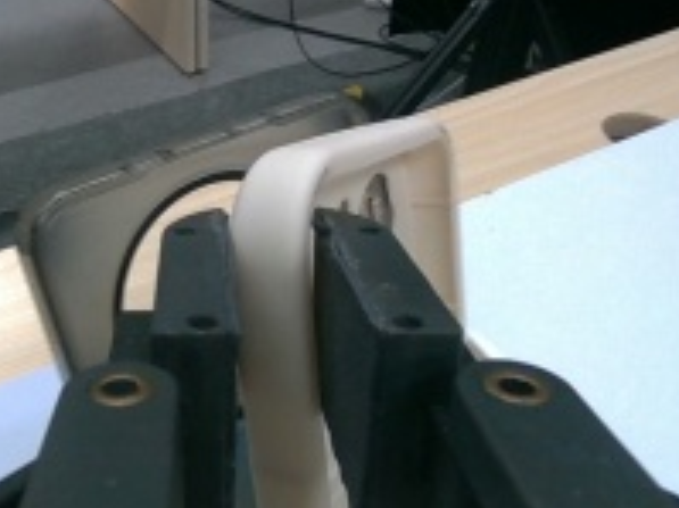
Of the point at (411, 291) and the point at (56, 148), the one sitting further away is the point at (56, 148).
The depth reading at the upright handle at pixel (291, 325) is 0.10 m.
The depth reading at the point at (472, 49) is 1.55 m.
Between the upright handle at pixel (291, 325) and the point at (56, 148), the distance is 1.53 m.
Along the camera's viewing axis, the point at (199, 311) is 0.08 m out.
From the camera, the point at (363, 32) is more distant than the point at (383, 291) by 1.86 m.
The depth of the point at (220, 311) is 0.08 m.
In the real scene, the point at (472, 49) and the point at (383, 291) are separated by 1.55 m, point to point.
